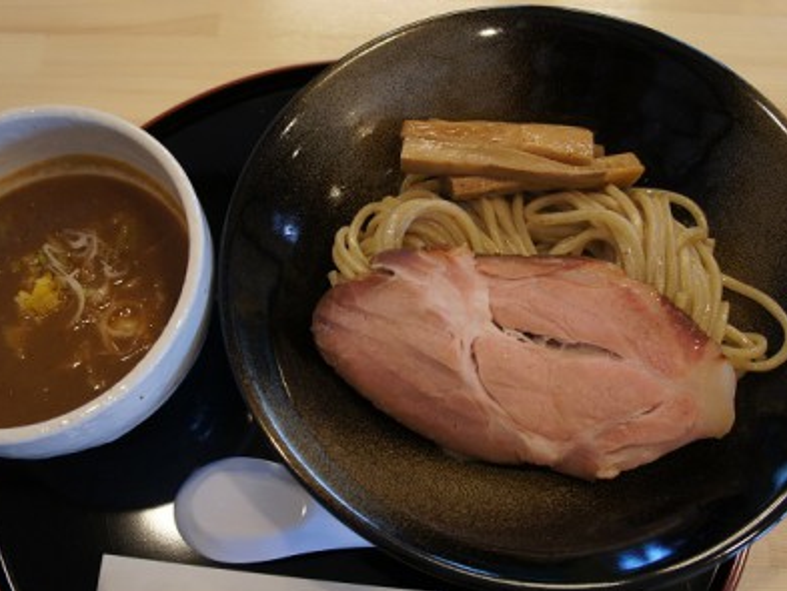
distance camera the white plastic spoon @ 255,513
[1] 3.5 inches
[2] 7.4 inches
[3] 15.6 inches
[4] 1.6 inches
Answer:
3
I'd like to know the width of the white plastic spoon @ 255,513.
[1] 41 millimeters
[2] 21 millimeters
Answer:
1
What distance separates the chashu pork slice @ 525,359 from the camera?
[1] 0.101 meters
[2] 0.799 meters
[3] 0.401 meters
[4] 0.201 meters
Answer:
3
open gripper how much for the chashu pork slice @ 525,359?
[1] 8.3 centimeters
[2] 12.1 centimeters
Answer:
1
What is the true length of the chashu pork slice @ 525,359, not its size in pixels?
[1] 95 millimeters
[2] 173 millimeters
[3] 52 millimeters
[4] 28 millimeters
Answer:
2
